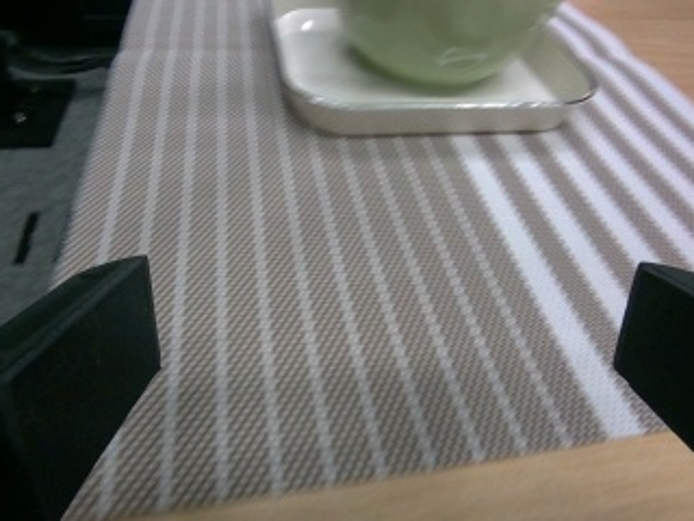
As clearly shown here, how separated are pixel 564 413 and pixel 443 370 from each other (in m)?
0.035

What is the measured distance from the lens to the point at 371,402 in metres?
0.129

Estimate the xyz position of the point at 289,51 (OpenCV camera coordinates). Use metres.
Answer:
(-0.031, -0.114, 0.256)

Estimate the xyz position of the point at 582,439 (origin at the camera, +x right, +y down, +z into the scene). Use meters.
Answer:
(0.064, 0.048, 0.127)

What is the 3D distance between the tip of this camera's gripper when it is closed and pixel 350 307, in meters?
0.038

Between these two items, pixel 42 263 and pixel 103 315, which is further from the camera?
pixel 42 263

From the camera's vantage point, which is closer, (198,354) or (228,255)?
(198,354)

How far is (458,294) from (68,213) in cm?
107.0

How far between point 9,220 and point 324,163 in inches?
41.43

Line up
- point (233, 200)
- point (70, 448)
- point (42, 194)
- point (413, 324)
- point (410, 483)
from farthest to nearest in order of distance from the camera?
point (42, 194), point (233, 200), point (413, 324), point (410, 483), point (70, 448)

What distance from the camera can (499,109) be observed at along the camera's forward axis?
8.16 inches

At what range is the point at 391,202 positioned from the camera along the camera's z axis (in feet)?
0.606

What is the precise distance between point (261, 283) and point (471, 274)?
72 millimetres

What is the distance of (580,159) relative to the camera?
0.216 m

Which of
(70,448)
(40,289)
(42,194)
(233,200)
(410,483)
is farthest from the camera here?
(42,194)

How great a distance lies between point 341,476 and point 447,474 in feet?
0.088

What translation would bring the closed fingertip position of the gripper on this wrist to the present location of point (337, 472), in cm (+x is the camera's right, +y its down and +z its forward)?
(-1.1, 4.5, 0.3)

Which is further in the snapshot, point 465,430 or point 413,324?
point 413,324

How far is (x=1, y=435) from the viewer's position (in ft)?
0.175

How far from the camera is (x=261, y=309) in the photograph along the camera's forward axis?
146mm

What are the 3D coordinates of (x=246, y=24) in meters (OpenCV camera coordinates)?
(-0.060, -0.140, 0.278)

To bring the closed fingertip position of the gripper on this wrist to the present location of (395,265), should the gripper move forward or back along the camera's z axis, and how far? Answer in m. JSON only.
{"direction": "forward", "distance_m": 0.050}

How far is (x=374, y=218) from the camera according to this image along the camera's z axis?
178 mm

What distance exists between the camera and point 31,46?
1.412m

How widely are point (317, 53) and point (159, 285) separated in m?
0.167

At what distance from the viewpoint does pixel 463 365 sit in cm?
13.9

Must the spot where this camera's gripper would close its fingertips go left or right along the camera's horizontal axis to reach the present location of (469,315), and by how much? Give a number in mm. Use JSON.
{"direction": "right", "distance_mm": 31}
